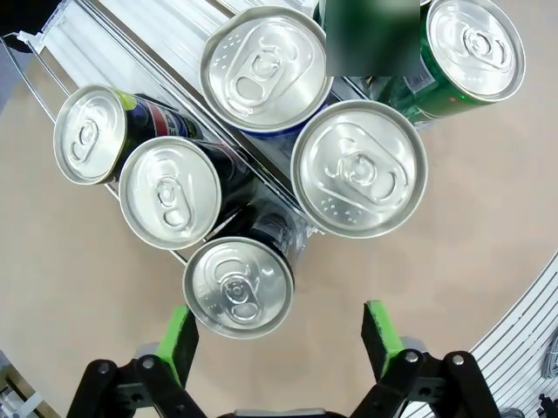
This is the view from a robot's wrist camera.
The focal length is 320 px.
- I want to know how far pixel (425, 38) is from the camera.
- 10 centimeters
- I want to know how far pixel (93, 90) is from the camera.
- 13 centimeters
- I want to know how far pixel (191, 192) is from the camera.
- 14 centimeters
- I want to know how far pixel (508, 303) is from the camera.
- 26 centimeters
